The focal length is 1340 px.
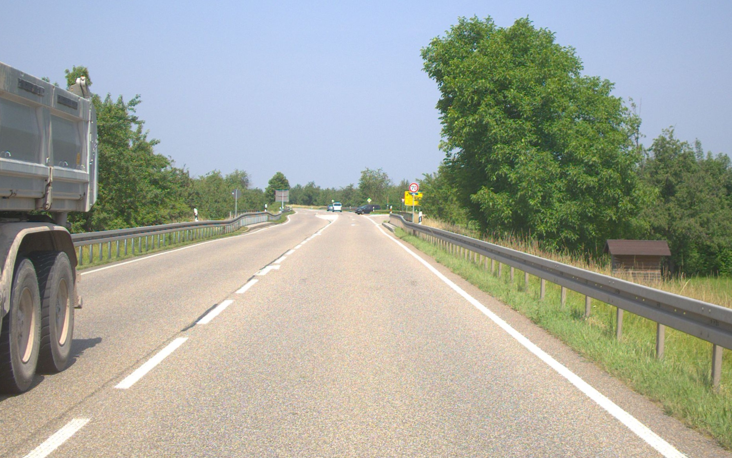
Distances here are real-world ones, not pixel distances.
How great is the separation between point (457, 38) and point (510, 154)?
6.11 m

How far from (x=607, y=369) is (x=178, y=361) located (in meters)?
4.06

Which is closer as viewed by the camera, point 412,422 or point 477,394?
point 412,422

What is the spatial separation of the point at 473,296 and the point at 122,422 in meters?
13.2

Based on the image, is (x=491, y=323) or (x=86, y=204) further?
(x=491, y=323)

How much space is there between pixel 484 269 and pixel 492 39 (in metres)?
29.7

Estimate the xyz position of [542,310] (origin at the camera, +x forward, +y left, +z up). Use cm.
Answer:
(1849, -242, -111)

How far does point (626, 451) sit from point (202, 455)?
2615 millimetres

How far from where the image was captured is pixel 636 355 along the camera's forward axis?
1283 cm

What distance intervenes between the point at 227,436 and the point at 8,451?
1412 mm

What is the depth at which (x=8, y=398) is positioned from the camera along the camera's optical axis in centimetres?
1036

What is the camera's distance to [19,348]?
10.2 metres

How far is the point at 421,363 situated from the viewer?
12898 millimetres

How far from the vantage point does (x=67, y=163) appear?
11823 millimetres

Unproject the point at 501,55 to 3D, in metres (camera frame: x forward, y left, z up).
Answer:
(54.58, -5.52, 6.99)

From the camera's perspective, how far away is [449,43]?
56.1 meters

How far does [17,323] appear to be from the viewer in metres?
10.1

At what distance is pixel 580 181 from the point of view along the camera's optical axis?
54292 mm

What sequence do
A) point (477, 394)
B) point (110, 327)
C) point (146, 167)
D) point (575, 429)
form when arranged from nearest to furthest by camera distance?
point (575, 429) < point (477, 394) < point (110, 327) < point (146, 167)

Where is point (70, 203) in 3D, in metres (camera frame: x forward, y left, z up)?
(12.23, 2.69, 0.23)

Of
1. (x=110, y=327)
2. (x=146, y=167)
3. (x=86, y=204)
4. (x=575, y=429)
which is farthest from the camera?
(x=146, y=167)

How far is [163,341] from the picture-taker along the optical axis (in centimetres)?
1460

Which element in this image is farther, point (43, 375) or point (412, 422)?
point (43, 375)
